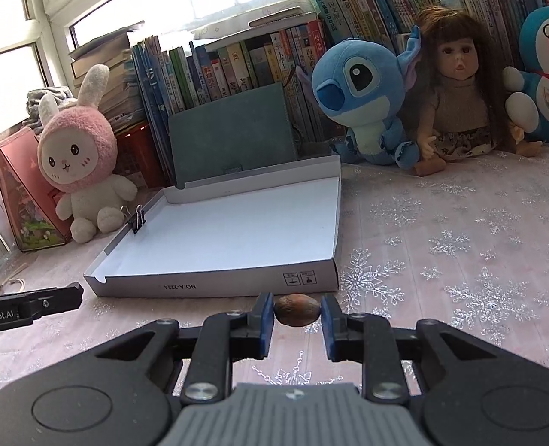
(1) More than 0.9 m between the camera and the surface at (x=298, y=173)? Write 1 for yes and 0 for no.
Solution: 0
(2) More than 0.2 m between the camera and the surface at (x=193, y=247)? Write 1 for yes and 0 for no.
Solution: 1
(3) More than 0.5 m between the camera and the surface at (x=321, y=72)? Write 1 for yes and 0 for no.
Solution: 0
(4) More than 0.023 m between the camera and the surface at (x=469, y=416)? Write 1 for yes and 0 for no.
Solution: 1
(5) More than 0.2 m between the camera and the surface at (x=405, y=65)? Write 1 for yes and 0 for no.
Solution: 1
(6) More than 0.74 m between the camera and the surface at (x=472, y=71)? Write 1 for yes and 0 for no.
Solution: 0
